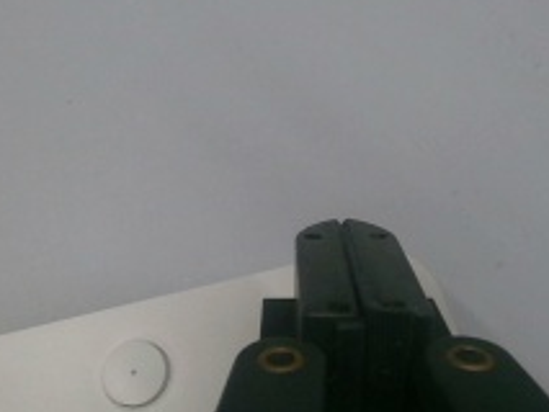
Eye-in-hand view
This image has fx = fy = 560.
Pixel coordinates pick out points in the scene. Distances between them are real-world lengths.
the spot at pixel (179,75) to the spot at pixel (501,248) dist ... 12.1 centimeters
the spot at pixel (192,318) to the spot at pixel (289,320) dist ... 5.2 centimeters
the spot at pixel (55,382) to the spot at pixel (478,305) dist ... 11.6 centimeters
estimated depth of the spot at pixel (362,178) ... 18.0 centimeters
depth at the spot at pixel (192,318) ... 13.0 centimeters
